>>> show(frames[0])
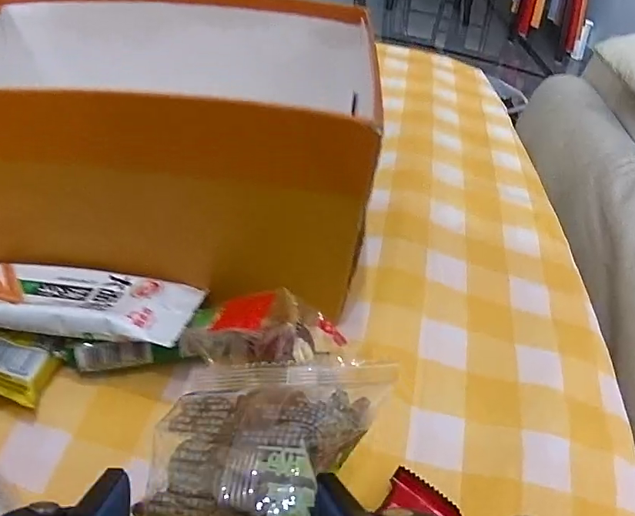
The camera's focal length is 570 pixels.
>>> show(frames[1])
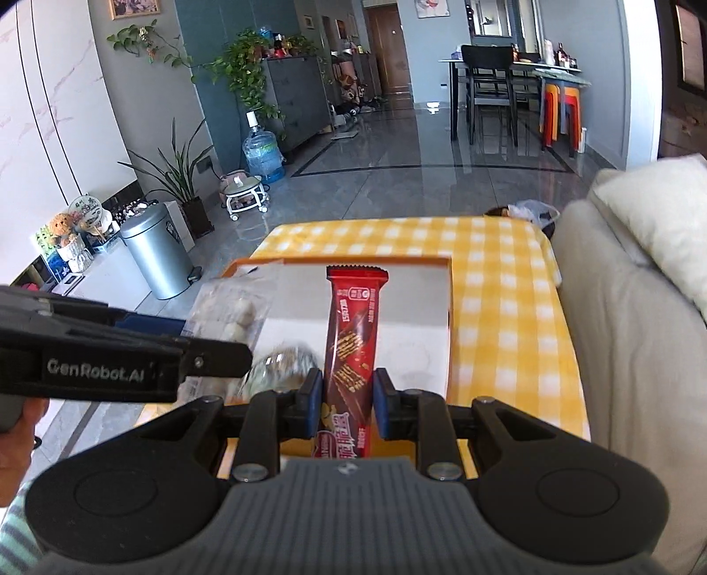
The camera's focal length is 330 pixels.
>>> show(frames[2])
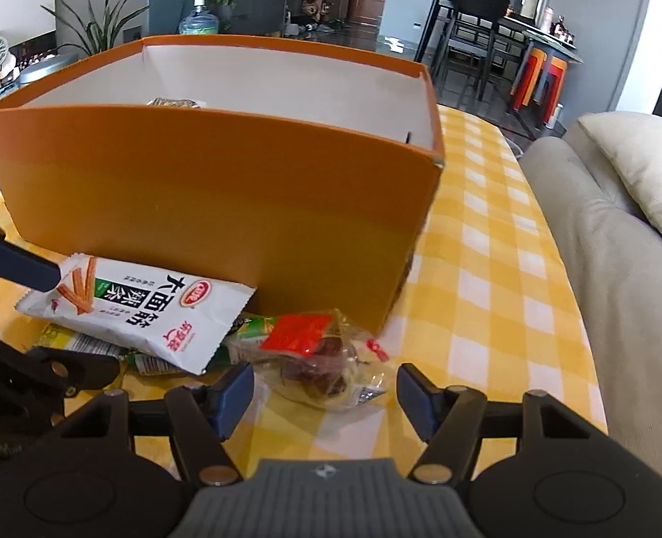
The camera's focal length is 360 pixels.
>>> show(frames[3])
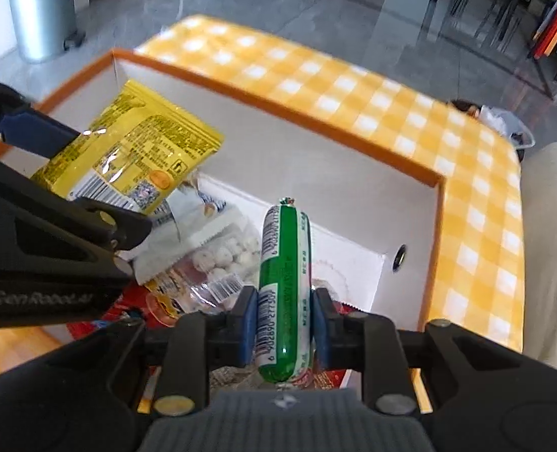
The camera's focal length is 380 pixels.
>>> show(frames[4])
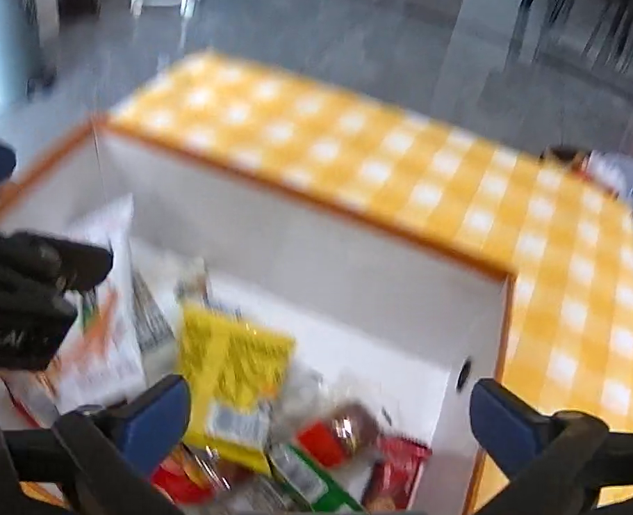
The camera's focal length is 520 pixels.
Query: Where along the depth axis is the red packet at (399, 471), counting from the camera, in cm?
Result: 28.6 centimeters
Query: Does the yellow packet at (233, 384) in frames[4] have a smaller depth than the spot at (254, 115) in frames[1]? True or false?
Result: true
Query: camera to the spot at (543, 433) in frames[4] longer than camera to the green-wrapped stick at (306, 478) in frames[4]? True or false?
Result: false
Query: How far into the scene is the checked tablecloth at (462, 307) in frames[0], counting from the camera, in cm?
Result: 31.8 centimeters
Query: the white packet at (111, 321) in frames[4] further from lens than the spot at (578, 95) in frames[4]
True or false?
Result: false
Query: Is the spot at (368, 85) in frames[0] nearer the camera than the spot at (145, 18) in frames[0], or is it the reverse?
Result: the spot at (368, 85) in frames[0]
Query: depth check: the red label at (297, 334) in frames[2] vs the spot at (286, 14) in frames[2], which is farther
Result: the spot at (286, 14) in frames[2]
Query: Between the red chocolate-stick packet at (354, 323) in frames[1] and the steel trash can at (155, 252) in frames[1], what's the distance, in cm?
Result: 138.4 centimeters
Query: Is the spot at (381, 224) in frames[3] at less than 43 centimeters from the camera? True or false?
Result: true
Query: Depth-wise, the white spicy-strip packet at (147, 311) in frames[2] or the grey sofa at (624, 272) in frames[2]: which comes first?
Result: the white spicy-strip packet
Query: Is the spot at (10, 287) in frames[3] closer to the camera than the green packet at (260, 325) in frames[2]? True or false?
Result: true
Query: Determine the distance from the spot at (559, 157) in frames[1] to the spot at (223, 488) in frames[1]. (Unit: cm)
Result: 271.8 centimeters
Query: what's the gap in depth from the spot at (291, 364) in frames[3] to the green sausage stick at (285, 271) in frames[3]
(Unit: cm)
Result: 2.1 centimeters
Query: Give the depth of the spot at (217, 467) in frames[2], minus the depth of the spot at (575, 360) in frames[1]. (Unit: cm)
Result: -28.6 centimeters
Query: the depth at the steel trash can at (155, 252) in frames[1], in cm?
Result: 123.5 centimeters
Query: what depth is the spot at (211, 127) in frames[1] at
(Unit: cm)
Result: 204.4 centimeters
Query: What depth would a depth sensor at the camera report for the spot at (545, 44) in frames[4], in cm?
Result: 200.7 centimeters
